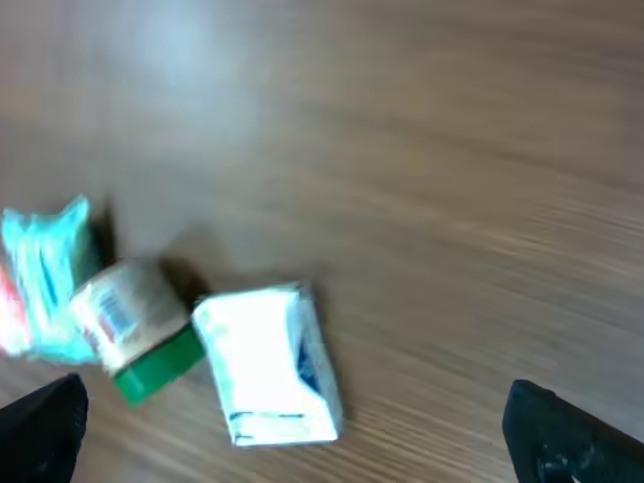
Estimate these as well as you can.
At its longest, the green-lidded jar near (130, 314) measures roughly 8.6cm.
The real-world width of the green-lidded jar near (130, 314) is close to 6.1cm.
The width of the green lid is 2.4cm.
The z-distance from the camera to the green-lidded jar near (130, 314) is 28.3cm.
